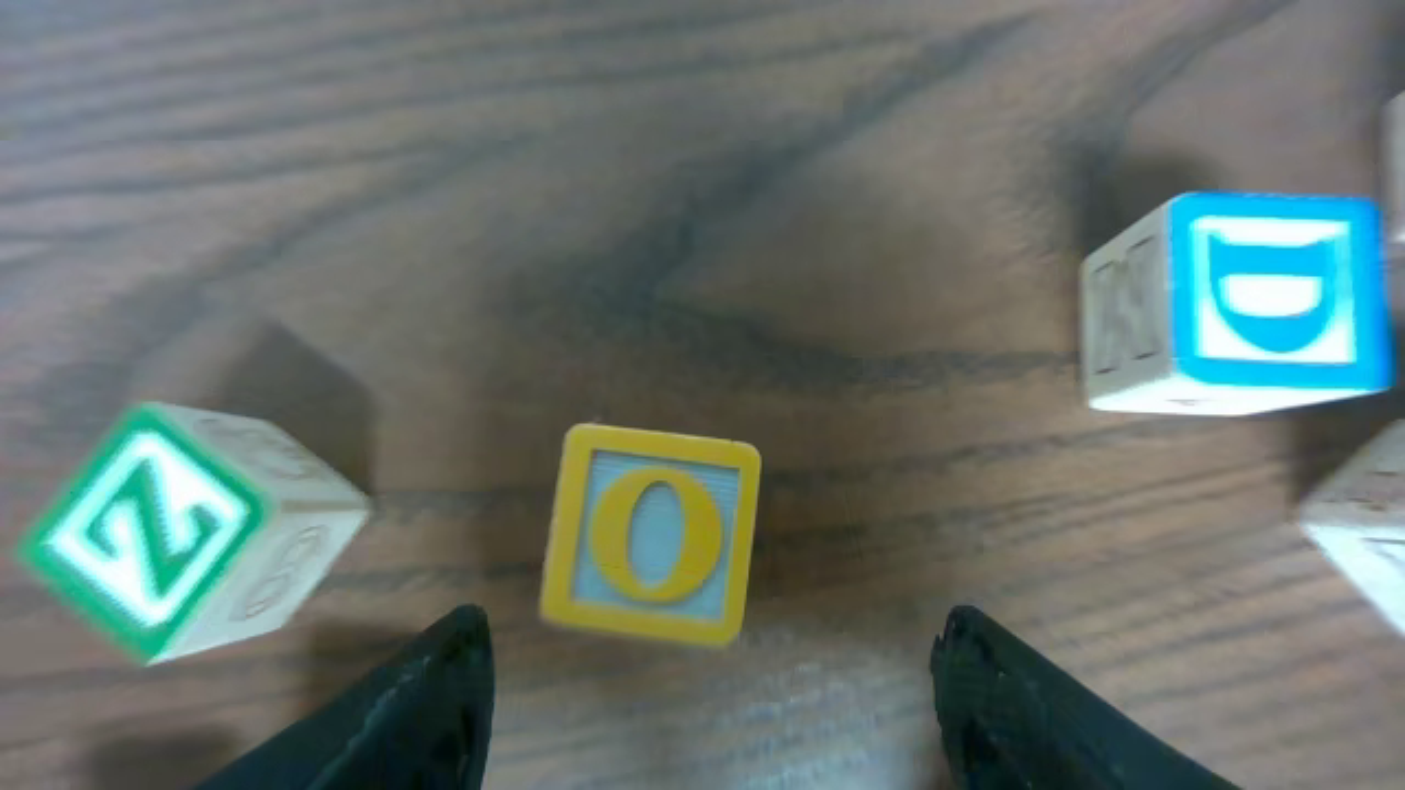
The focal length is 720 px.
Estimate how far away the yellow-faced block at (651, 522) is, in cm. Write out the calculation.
Actual span ≈ 3.0 cm
Edges: (638, 634), (663, 434)
Apparent span = √((663 − 638)² + (634 − 434)²) = 202 px
Distance = focal length × actual span / apparent span = 720 × 3.0 / 202 = 10.7 cm
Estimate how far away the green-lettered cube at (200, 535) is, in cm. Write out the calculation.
Actual span ≈ 4.1 cm
Edges: (98, 454), (293, 610)
Apparent span = √((293 − 98)² + (610 − 454)²) = 250 px
Distance = focal length × actual span / apparent span = 720 × 4.1 / 250 = 11.8 cm
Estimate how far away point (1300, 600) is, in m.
0.129
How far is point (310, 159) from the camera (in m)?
0.151
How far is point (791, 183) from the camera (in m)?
0.146
